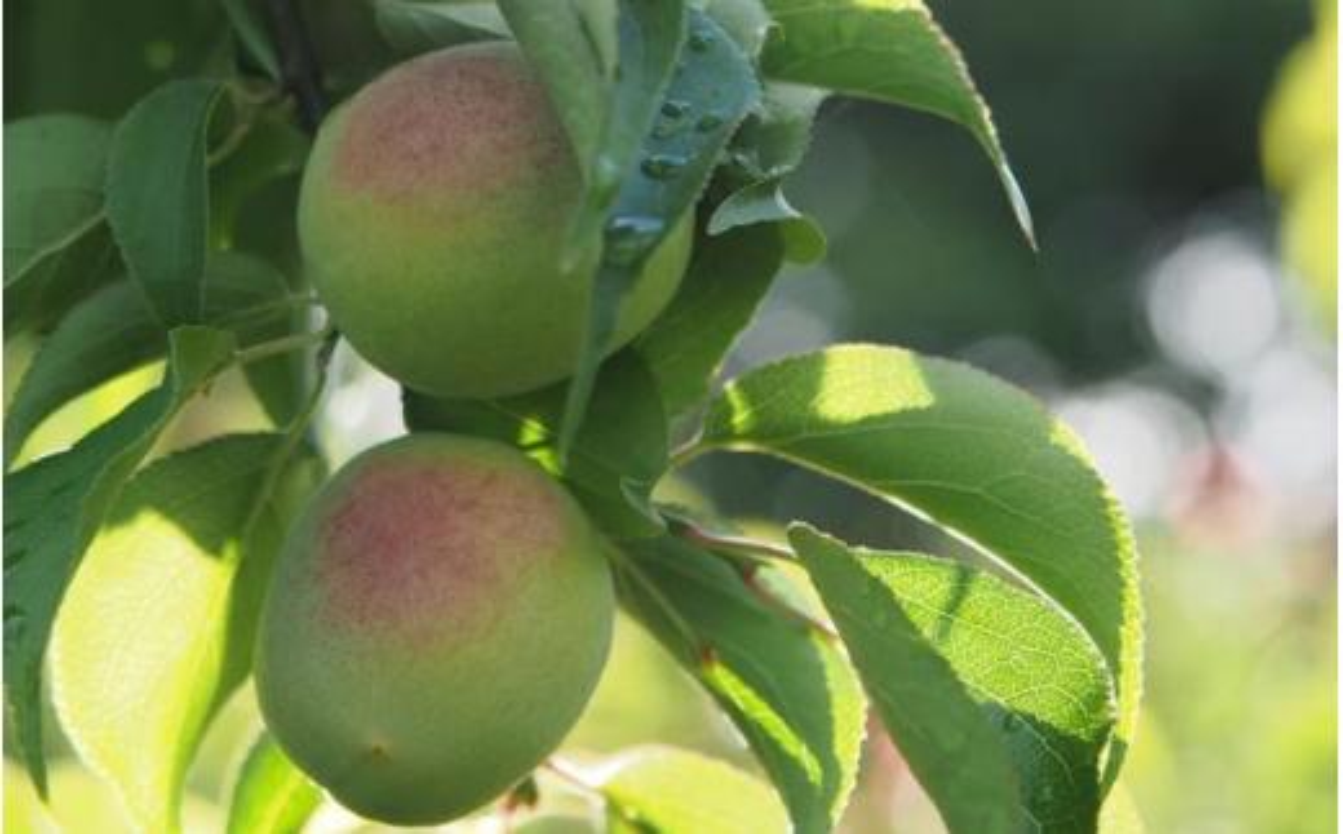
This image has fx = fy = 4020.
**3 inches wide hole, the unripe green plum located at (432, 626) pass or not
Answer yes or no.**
Yes.

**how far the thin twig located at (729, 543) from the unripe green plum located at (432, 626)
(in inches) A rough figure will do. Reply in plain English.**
About 2 inches, straight-line.

